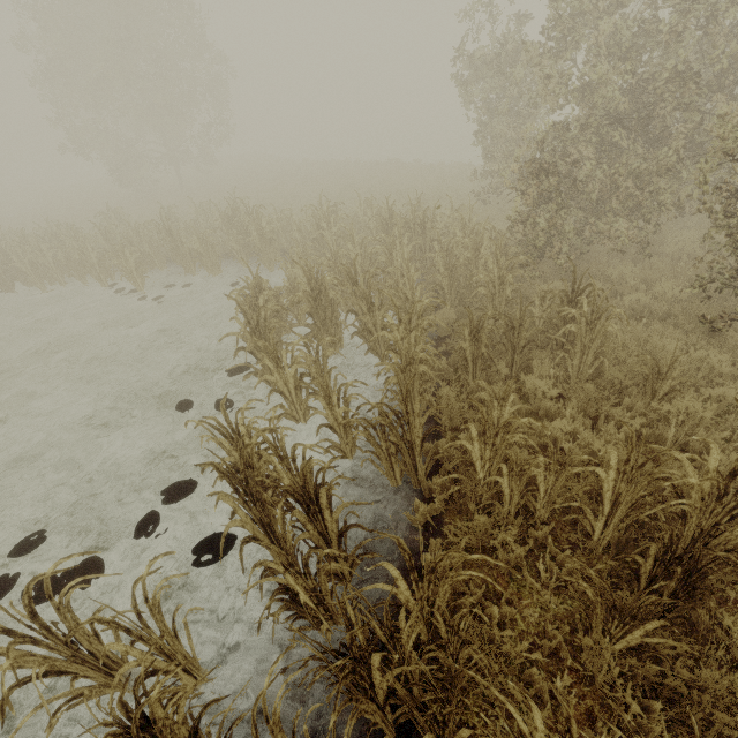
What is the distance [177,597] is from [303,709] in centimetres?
201

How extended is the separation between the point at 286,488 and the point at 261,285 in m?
5.30

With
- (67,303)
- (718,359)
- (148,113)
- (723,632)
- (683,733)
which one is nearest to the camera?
(683,733)

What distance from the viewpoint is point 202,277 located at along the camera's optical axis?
12.8 metres

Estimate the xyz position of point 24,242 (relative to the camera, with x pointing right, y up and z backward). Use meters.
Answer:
(-13.13, 4.82, -14.08)

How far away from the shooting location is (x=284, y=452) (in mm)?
3975

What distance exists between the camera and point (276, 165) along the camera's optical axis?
110 feet

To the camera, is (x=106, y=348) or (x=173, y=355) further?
(x=106, y=348)

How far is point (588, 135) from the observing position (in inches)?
290

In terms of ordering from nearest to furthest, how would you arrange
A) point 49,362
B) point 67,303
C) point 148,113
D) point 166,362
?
point 166,362 < point 49,362 < point 67,303 < point 148,113

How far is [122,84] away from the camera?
67.3 ft

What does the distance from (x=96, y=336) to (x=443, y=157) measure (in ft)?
91.7

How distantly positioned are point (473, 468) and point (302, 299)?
4.55m

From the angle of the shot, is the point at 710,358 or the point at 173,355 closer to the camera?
the point at 710,358

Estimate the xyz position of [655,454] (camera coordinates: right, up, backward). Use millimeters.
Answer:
(2378, -713, -3062)

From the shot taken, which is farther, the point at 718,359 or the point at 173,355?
the point at 173,355

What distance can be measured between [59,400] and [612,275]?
12024mm

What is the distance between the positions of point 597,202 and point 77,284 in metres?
17.0

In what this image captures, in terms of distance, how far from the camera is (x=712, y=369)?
18.0 feet

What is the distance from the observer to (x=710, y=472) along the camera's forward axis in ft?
9.23

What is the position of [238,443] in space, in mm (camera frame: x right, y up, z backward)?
(-1446, -822, -4078)

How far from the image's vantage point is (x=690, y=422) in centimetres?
437
